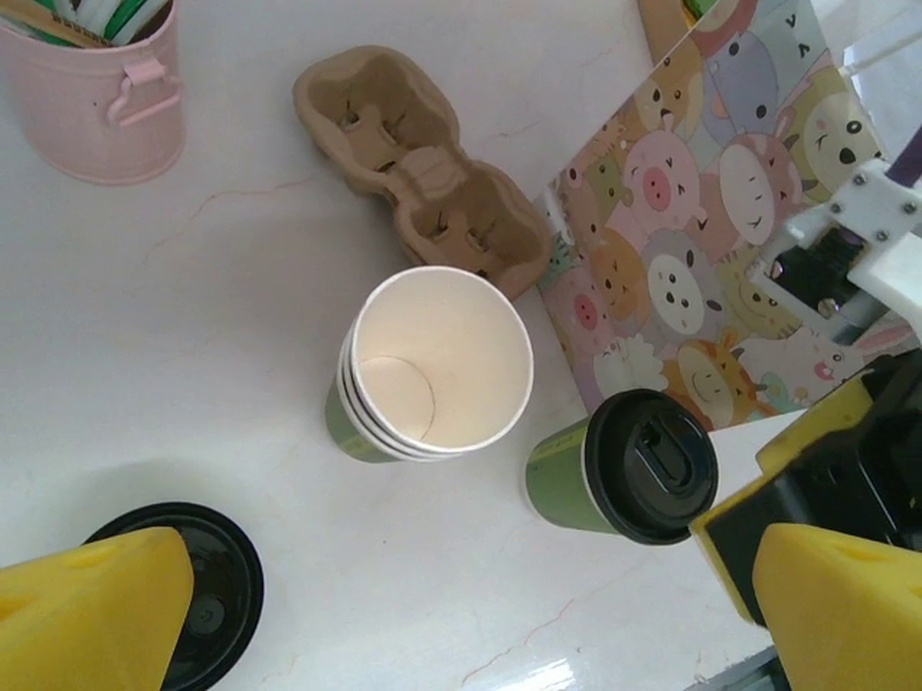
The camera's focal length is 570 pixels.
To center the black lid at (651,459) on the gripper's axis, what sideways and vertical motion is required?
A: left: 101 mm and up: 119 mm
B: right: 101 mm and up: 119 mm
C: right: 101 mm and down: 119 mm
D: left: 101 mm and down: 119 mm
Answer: C: right: 101 mm and down: 119 mm
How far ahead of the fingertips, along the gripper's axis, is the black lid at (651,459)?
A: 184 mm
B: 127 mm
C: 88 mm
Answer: A: 184 mm
